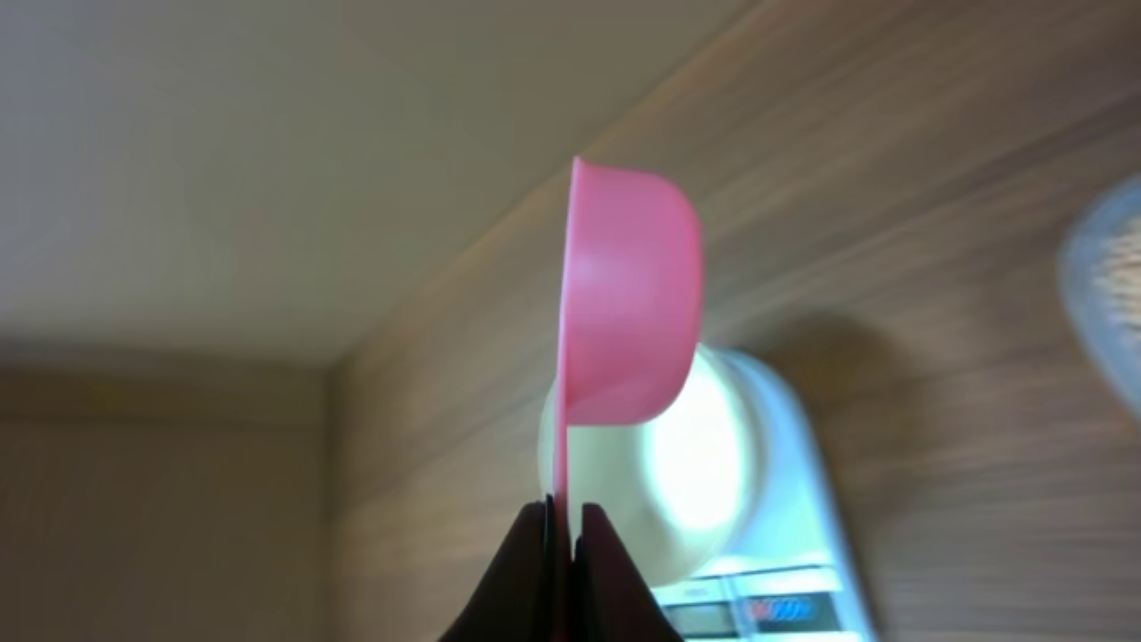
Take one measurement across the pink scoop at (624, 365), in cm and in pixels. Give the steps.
True size: about 2.4 cm
Edges: (559, 361), (689, 369)
Size in the image = sqrt((689 - 559)^2 + (369 - 361)^2) = 130 px
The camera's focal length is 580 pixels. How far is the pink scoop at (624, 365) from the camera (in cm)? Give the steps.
Depth = focal length * true size / size in the image = 580 * 2.4 / 130 = 10.7 cm
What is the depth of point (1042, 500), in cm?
29.5
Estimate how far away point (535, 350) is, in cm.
62.3
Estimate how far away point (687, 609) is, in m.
0.42
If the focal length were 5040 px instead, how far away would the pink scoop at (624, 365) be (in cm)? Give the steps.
Depth = focal length * true size / size in the image = 5040 * 2.4 / 130 = 93.0 cm
